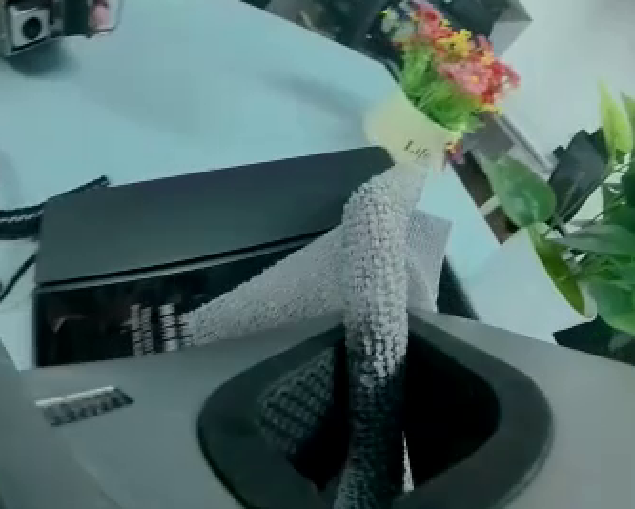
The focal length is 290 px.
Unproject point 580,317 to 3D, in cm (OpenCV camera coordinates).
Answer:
(21.1, 6.9, 18.7)

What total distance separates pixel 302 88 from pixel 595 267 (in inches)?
16.16

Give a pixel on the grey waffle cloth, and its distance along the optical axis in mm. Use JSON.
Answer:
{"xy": [365, 288], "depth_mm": 90}

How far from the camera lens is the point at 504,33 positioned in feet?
5.430

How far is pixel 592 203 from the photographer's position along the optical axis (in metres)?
1.871

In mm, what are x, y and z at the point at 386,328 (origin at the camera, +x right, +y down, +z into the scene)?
(21, 24, 91)

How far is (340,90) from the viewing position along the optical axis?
40.8cm

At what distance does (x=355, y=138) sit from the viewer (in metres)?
0.360

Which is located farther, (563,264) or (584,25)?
(584,25)

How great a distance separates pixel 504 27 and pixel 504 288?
279.3cm

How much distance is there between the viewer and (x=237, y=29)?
13.97 inches

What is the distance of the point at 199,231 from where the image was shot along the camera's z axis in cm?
13.1

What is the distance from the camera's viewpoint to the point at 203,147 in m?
0.242

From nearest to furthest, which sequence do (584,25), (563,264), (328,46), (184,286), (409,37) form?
(184,286), (563,264), (409,37), (328,46), (584,25)

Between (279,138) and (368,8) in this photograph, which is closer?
(279,138)

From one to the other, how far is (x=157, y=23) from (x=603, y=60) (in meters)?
3.515

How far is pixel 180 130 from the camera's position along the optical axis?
238 mm

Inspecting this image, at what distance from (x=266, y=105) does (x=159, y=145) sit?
0.454 ft
